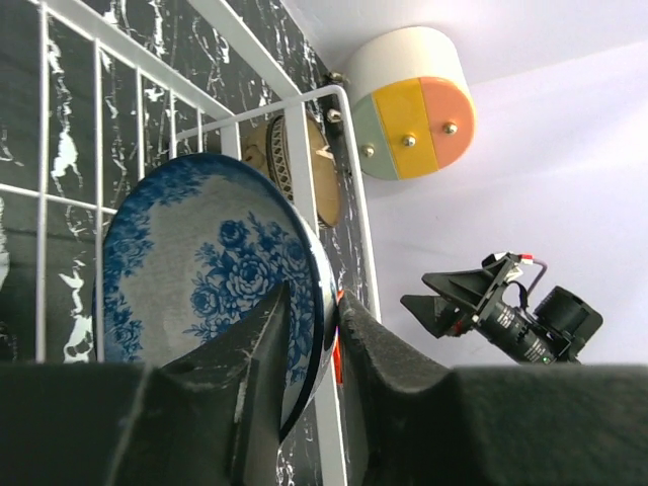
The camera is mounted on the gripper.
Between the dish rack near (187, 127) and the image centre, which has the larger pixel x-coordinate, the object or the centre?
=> the centre
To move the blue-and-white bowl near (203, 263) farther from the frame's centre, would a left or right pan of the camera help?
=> right
